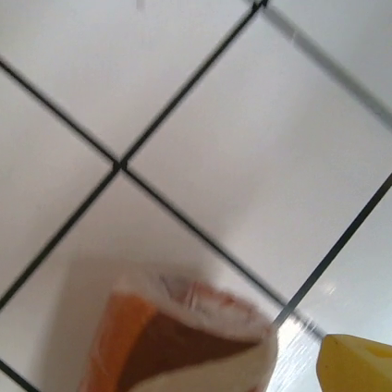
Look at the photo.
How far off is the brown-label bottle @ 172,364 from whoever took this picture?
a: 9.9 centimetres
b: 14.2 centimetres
a
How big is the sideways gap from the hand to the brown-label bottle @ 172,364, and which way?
right: 0.7 centimetres
